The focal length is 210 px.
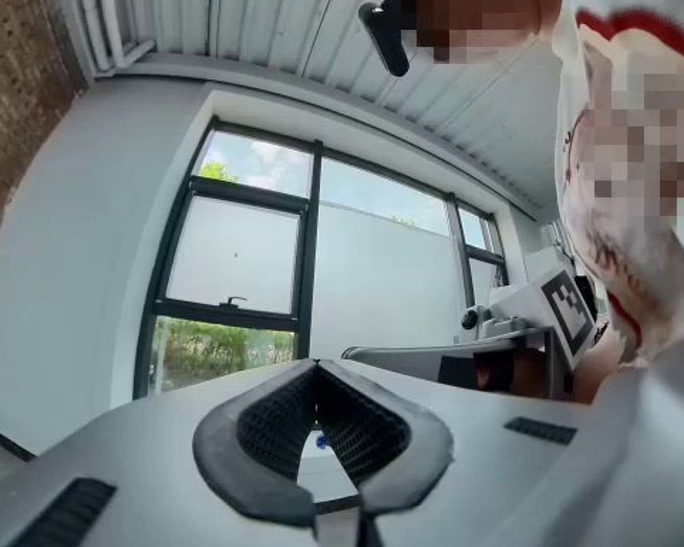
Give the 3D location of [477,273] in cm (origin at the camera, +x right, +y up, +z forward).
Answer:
(162.5, -2.0, 239.4)

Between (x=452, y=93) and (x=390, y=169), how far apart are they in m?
0.981

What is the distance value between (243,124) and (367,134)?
109.6 cm

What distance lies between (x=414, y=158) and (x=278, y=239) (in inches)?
62.95

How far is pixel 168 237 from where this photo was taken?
1028 millimetres

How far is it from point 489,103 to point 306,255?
2278 millimetres

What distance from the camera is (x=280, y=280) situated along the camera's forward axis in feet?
4.448

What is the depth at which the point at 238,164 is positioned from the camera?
1.415m

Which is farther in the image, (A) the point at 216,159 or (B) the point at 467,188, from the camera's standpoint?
(B) the point at 467,188

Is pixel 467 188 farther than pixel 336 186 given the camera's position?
Yes

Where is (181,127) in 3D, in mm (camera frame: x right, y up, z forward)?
(-999, 924, 938)

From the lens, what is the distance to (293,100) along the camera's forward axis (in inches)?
54.19

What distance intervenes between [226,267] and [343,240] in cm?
88.7

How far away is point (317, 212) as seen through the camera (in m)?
1.517

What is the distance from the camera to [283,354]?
4.259 feet

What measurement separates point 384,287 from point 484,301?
1.485 m

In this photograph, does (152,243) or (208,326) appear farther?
(208,326)

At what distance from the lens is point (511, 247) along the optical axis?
2.592 m

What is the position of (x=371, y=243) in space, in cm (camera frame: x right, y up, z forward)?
(25.4, 25.0, 178.6)

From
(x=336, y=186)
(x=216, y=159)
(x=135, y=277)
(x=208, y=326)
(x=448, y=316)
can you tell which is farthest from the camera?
(x=448, y=316)

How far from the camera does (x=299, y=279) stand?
1.373m

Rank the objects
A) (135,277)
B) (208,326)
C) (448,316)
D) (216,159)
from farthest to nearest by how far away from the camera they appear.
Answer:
(448,316), (216,159), (208,326), (135,277)

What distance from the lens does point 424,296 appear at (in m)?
1.916
